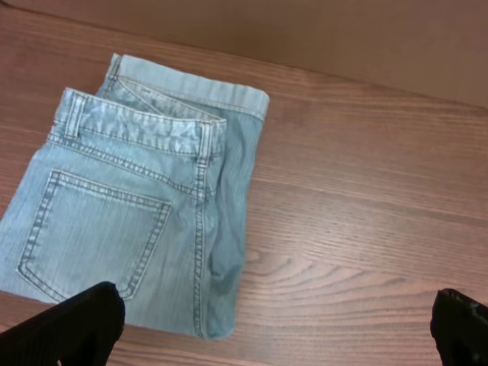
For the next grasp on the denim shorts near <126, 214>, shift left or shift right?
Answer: Left.
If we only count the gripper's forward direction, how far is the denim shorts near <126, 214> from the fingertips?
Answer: About 237 mm.
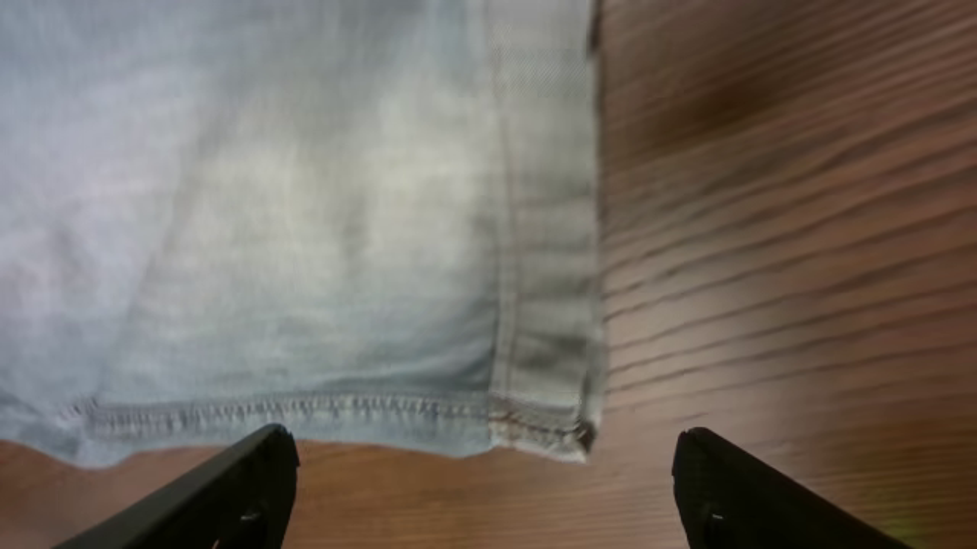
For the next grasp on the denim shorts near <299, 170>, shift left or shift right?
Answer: Left.
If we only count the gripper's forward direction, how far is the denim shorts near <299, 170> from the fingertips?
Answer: About 102 mm.
